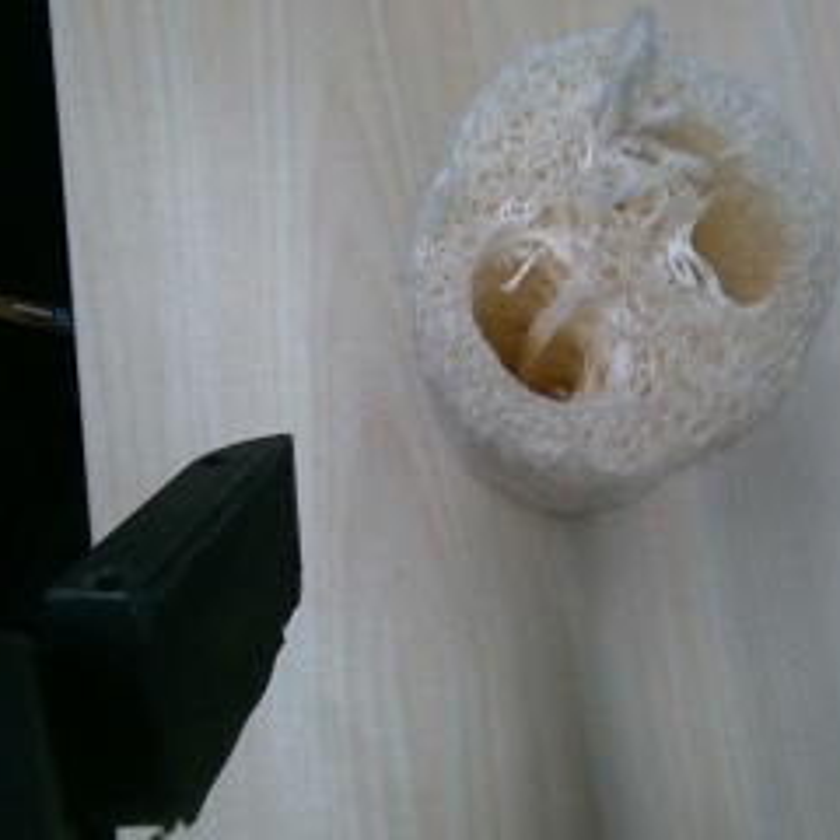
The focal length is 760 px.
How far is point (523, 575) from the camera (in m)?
0.17
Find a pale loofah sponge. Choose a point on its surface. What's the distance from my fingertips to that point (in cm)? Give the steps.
Where the fingertips would meet: pixel (573, 463), depth ~ 11.2 cm
Pale loofah sponge: pixel (621, 271), depth ~ 10.4 cm
Ahead = object depth - fingertip depth = 10.4 - 11.2 = -0.8 cm
Right of the fingertips ~ 0.6 cm
Down from the fingertips ~ -2.7 cm
Straight-line distance = sqrt(ahead**2 + right**2 + down**2) = sqrt((-0.8)**2 + 0.6**2 + (-2.7)**2) = 2.9 cm
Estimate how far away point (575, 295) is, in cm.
10.4
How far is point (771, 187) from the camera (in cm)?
10.2
